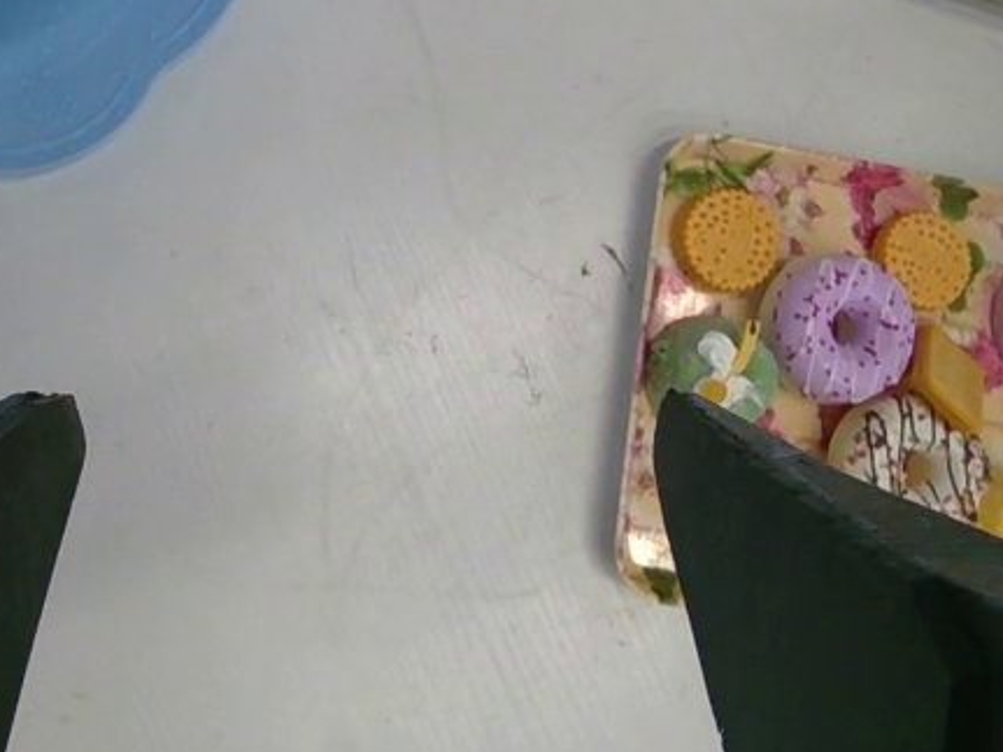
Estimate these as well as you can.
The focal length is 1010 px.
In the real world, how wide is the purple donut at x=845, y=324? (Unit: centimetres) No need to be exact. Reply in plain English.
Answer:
Measured across, the purple donut at x=845, y=324 comes to 7 centimetres.
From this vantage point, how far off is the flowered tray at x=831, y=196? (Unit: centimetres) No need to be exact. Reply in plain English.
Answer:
The flowered tray at x=831, y=196 is at a depth of 48 centimetres.
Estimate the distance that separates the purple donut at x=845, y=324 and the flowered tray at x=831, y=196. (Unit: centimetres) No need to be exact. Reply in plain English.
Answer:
Going straight from the purple donut at x=845, y=324 to the flowered tray at x=831, y=196 covers 6 centimetres.
